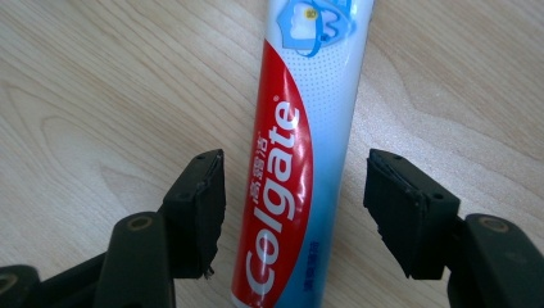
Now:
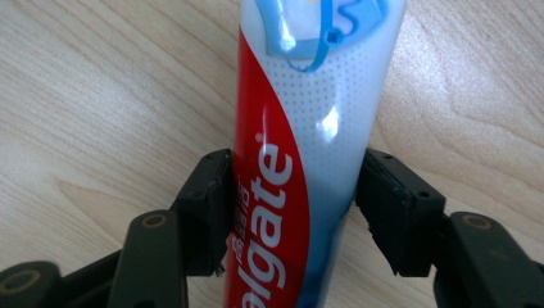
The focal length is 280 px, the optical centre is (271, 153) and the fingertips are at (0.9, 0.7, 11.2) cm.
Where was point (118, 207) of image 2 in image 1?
[148, 191]
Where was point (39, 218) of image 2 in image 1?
[73, 203]
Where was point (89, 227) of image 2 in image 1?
[115, 211]
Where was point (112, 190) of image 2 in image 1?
[146, 175]
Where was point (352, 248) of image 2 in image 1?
[351, 231]
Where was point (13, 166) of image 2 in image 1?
[69, 153]
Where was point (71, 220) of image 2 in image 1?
[101, 204]
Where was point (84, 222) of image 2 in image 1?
[112, 206]
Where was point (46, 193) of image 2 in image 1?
[89, 178]
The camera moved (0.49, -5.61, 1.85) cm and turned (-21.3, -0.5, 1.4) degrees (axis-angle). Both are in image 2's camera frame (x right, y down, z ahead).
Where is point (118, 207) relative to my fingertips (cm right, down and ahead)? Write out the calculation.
In image 1: (148, 191)
Lens distortion: small
Without the rotation = (148, 191) rotated by (21.3, 0.5, -1.4) degrees = (149, 89)
Disparity in y = 89 - 207 = -118 px
Pixels from centre = 89 - 153 = -64 px
Depth = (focal length * move down - pixels from centre * move ahead) / disparity = (280 * (-5.61) - (-64) * 1.85) / (-118) = (-1570.8 - (-118.4)) / (-118) = -1452.4 / (-118) = 12.3 cm
Right of the camera = (x - centre x) * depth / focal length = (118 - 271) * 12.3 / 280 = -6.7 cm
Down from the camera = (y - centre y) * depth / focal length = (207 - 153) * 12.3 / 280 = 2.4 cm
From the fingertips = (right, down, depth) - fingertips = (-6.7, 2.4, 12.3) - (0.9, 0.7, 11.2) = (-7.6, 1.7, 1.1) cm
Between the fingers? no
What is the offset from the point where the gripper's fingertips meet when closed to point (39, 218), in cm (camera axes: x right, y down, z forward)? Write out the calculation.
In image 1: (73, 203)
Lens distortion: small
Without the rotation = (73, 203) rotated by (21.3, 0.5, -1.4) degrees = (77, 103)
Disparity in y = 103 - 218 = -115 px
Pixels from centre = 103 - 153 = -50 px
Depth = (focal length * move down - pixels from centre * move ahead) / disparity = (280 * (-5.61) - (-50) * 1.85) / (-115) = (-1570.8 - (-92.5)) / (-115) = -1478.3 / (-115) = 12.9 cm
Right of the camera = (x - centre x) * depth / focal length = (39 - 271) * 12.9 / 280 = -10.7 cm
Down from the camera = (y - centre y) * depth / focal length = (218 - 153) * 12.9 / 280 = 3.0 cm
From the fingertips = (right, down, depth) - fingertips = (-10.7, 3.0, 12.9) - (0.9, 0.7, 11.2) = (-11.6, 2.3, 1.7) cm
Between the fingers? no
